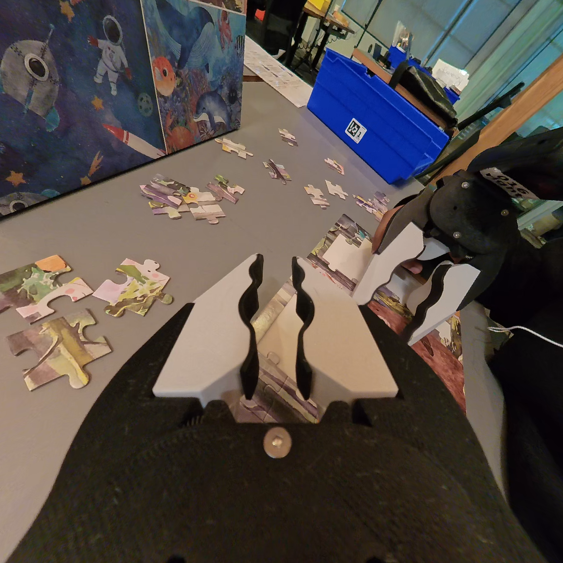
Question: Depth ordering question: the blue bin at (x=374, y=122) in front of the space-and-sea patterned box at (x=122, y=76) relative to the camera?
Answer: No.

Question: Depth ordering question: point (x=189, y=87) in front of point (x=157, y=76) relative to the camera?
Answer: No.

Question: Depth ordering question: point (x=464, y=132) in front of point (x=547, y=540) relative to the camera?
Answer: No.

Question: Depth ordering question: point (x=212, y=232) in front of point (x=551, y=218) relative to the camera?
Answer: Yes.

Question: Any idea how far the space-and-sea patterned box at (x=122, y=76) is from point (x=551, y=218), in mm? A rough figure will do. Spell it out.
Answer: Five thousand one hundred ninety-eight millimetres.

Question: Depth reading at point (x=457, y=301), in mm? A rough figure will do. Spell it out.
Answer: Two hundred eight millimetres.

